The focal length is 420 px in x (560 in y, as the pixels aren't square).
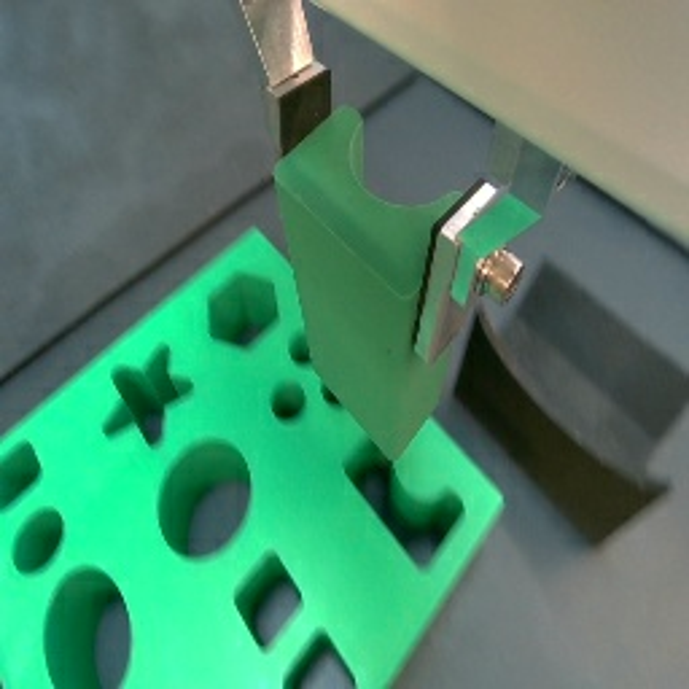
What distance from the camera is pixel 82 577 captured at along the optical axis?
0.230 m

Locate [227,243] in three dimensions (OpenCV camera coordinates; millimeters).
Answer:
(-102, -73, 396)

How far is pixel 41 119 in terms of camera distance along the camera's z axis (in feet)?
1.048

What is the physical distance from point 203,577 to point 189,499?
64 millimetres

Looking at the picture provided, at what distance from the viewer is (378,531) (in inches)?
8.98

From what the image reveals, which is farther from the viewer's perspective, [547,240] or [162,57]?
[547,240]

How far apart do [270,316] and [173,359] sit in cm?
8.4

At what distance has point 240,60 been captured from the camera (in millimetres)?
398

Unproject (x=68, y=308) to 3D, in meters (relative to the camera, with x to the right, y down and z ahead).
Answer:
(-0.226, -0.025, 0.352)

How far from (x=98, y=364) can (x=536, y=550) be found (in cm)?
30.2

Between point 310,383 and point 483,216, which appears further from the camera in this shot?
point 310,383

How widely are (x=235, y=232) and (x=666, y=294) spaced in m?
0.383

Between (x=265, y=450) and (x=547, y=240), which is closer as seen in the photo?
(x=265, y=450)

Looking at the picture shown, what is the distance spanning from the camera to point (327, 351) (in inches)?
7.24

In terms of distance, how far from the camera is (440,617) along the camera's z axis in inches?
9.95

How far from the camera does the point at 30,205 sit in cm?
32.5

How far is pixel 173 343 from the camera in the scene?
28.7cm

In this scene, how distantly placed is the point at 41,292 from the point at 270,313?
188 mm

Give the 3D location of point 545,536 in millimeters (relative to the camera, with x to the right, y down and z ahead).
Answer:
(135, 92, 271)

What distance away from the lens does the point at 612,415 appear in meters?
0.300

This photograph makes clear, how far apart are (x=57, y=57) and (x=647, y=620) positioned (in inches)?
19.47

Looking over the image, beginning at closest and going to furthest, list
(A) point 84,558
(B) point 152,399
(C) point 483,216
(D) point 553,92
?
1. (D) point 553,92
2. (C) point 483,216
3. (A) point 84,558
4. (B) point 152,399

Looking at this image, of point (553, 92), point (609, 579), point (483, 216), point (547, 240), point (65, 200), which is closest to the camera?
point (553, 92)
